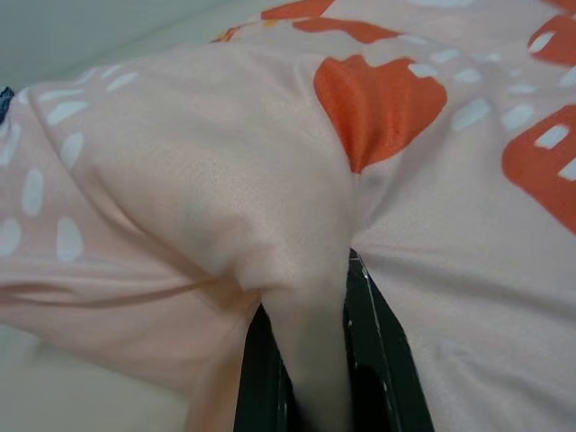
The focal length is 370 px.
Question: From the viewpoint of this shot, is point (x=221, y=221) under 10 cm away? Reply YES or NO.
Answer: YES.

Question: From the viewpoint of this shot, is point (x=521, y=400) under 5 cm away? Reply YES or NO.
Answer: NO.

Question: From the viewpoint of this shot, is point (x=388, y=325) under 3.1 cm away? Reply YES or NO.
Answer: NO.

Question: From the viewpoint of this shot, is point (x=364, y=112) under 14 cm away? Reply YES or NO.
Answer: YES.

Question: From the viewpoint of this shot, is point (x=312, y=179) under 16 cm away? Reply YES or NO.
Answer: YES.

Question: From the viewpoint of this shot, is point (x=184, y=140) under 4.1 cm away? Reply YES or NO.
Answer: NO.

